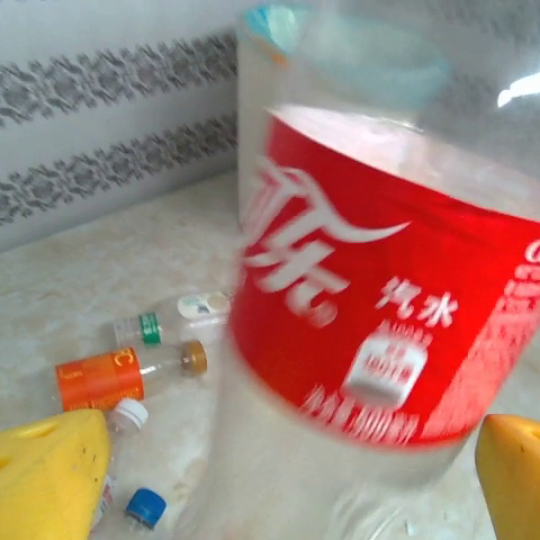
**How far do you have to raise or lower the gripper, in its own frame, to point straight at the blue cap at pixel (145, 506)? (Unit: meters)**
down: 0.267

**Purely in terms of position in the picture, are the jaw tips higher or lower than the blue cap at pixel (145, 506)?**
higher

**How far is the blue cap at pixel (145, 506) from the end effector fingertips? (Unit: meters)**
0.343

